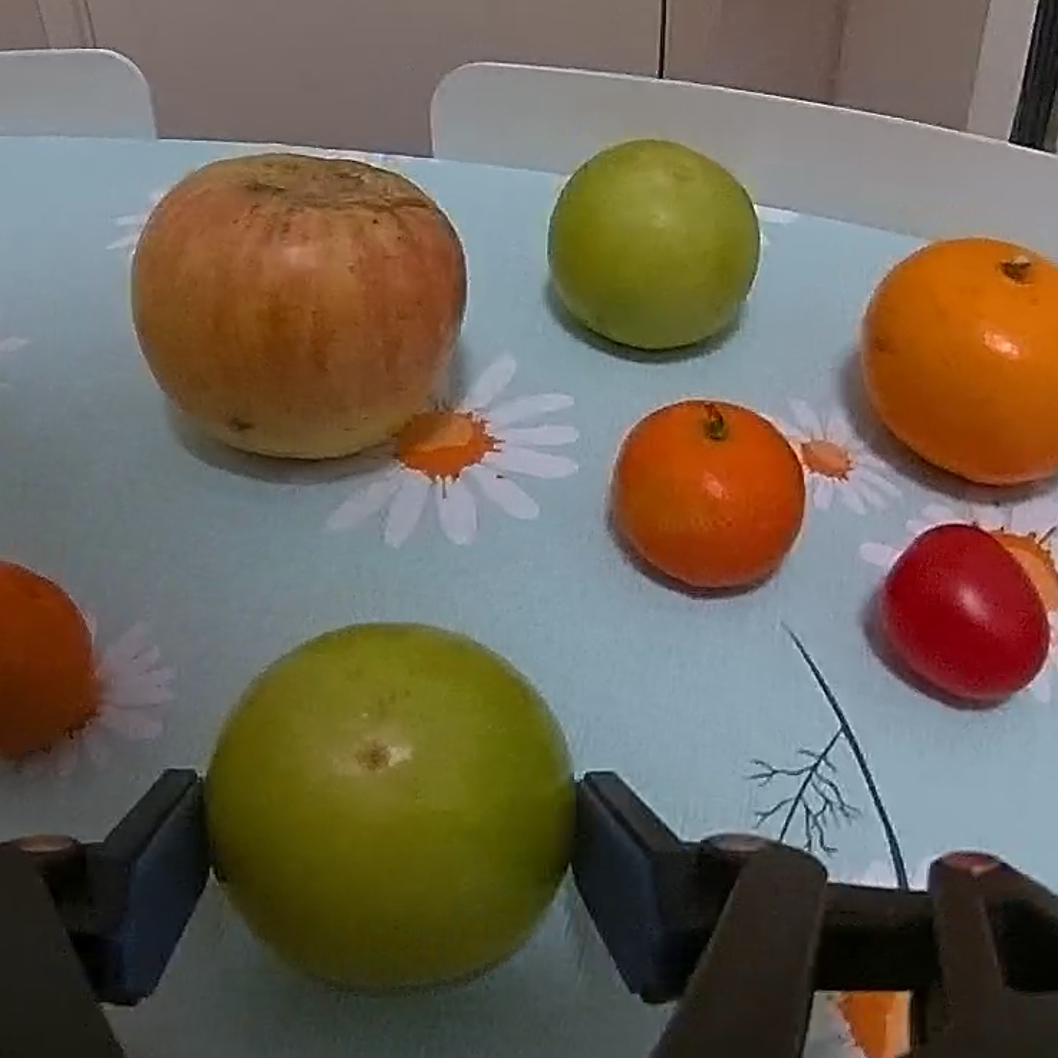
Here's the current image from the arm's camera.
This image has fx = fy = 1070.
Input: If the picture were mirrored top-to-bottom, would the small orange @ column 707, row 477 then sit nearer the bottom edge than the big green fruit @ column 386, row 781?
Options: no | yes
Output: yes
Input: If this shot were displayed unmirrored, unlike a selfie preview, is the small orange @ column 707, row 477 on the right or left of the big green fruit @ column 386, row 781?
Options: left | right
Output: right
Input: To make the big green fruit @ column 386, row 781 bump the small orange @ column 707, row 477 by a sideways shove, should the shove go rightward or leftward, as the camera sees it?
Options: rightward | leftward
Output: rightward
